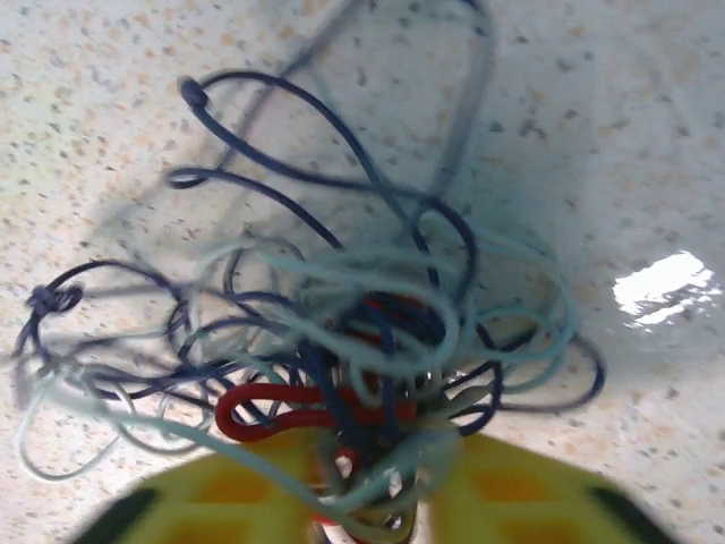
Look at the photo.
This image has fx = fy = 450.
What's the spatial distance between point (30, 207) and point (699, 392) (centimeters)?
18 cm
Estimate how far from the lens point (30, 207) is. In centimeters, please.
13 cm
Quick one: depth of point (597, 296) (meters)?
0.09 m
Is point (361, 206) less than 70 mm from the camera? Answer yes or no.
No
